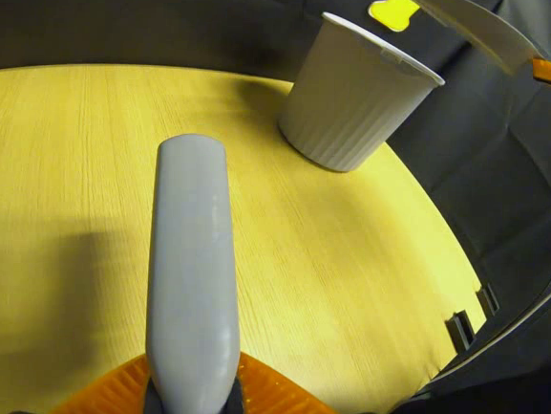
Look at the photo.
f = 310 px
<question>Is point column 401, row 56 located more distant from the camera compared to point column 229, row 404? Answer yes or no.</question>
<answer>Yes</answer>
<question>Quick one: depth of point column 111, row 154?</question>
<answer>0.332 m</answer>
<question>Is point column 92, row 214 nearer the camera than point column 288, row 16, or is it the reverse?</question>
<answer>Point column 92, row 214</answer>
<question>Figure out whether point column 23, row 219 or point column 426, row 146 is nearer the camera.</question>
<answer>Point column 23, row 219</answer>
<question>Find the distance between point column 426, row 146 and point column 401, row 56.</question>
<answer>0.601 m</answer>
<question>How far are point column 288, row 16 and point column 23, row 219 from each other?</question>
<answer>0.585 m</answer>
